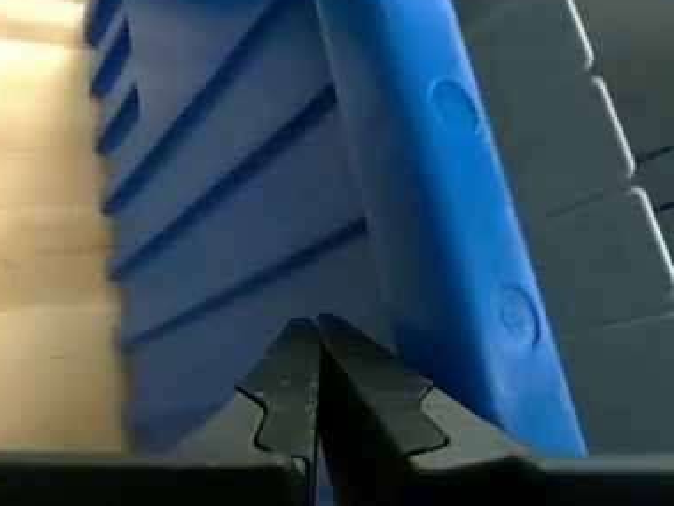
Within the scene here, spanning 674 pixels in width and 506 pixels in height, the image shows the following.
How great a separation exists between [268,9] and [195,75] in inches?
1.52

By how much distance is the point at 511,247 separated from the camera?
0.320ft

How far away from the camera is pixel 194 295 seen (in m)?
0.172

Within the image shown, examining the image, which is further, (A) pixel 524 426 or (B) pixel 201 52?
(B) pixel 201 52

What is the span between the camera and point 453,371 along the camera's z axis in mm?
90

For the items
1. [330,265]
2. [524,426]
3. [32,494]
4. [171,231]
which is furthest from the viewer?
[171,231]

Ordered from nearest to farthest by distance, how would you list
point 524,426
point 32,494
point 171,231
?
point 32,494 < point 524,426 < point 171,231

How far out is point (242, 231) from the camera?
15.0 cm

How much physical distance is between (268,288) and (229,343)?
0.078 feet

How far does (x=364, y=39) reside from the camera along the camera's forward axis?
0.103m

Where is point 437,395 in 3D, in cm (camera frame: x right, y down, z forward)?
(1.2, 1.8, 7.4)

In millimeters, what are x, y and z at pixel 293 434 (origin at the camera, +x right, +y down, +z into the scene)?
(-5, 20, 62)

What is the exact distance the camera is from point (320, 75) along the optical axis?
0.119 metres

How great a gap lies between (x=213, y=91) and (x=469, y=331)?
0.102 m

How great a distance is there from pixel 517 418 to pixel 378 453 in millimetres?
29

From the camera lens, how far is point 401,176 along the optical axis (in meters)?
0.097

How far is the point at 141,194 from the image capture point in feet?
0.672

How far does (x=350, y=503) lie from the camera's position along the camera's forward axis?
0.081 m

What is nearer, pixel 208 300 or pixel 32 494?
pixel 32 494

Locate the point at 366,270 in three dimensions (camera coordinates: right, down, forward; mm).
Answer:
(5, 3, 113)

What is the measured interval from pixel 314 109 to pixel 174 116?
0.068 metres

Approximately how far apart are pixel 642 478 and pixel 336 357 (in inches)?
2.01
